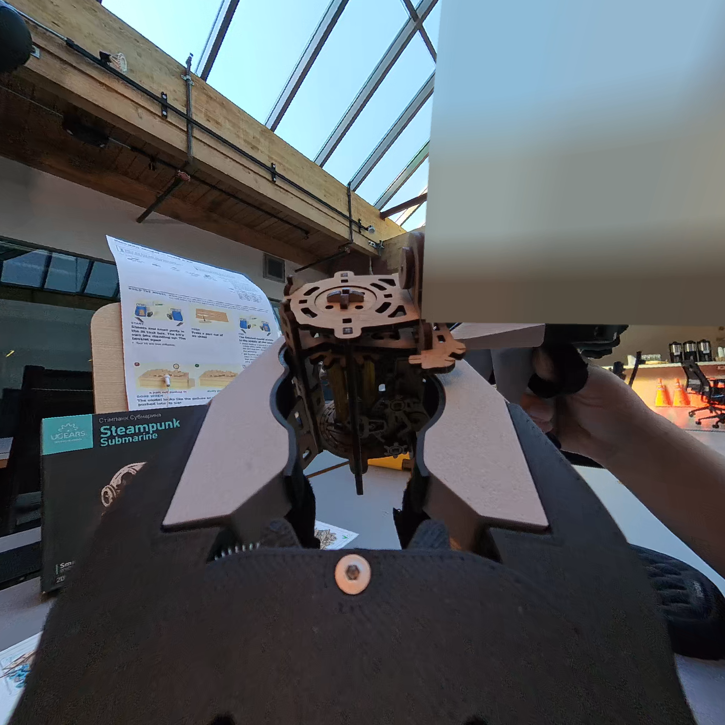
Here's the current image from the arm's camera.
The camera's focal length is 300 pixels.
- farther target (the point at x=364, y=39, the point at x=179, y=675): the point at x=364, y=39
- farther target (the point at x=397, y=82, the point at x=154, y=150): the point at x=397, y=82
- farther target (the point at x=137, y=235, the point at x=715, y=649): the point at x=137, y=235
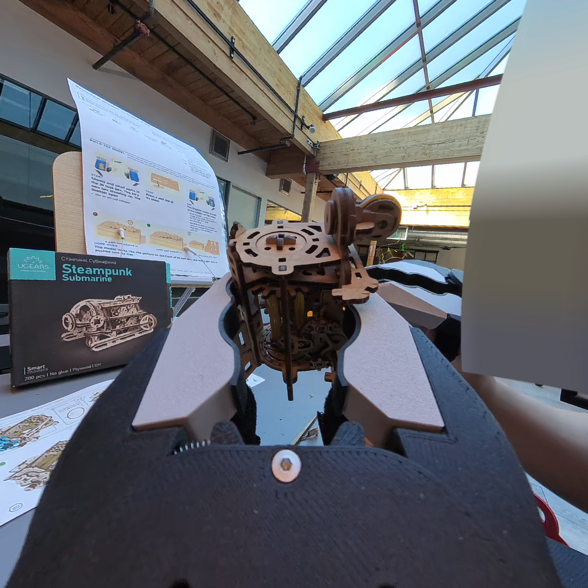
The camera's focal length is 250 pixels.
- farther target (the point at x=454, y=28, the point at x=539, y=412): the point at x=454, y=28
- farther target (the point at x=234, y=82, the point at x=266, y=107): the point at x=266, y=107
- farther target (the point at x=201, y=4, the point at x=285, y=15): the point at x=285, y=15
